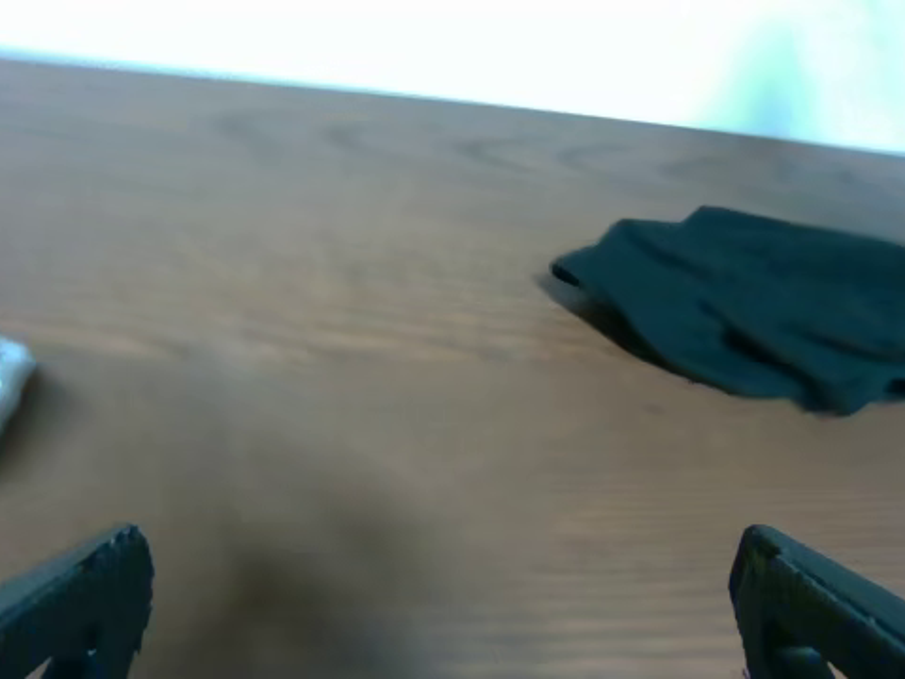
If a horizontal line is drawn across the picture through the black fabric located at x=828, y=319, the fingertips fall below it.
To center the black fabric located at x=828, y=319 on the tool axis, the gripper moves 9.5 in right and 3.1 in down.
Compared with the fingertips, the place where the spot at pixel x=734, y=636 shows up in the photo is lower.
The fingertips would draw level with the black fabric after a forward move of 10.6 in.
